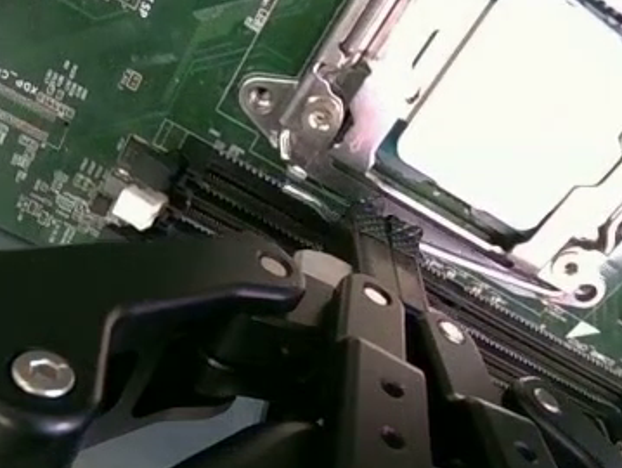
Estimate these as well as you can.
Q: distance between the cpu at (527, 97) and the surface at (54, 104)? Just about 10.1 centimetres.
Find the distance between the surface at (605, 6) and the surface at (311, 252). Just about 7.4 centimetres.
Distance between the surface at (21, 123) and the surface at (276, 465) please The distance is about 11.1 centimetres.
Need the closer of the surface at (605, 6) and the surface at (97, 345) to the camera. The surface at (97, 345) sits closer.
What's the distance from my viewpoint to the cpu at (527, 97)? About 14.1 centimetres from the camera.
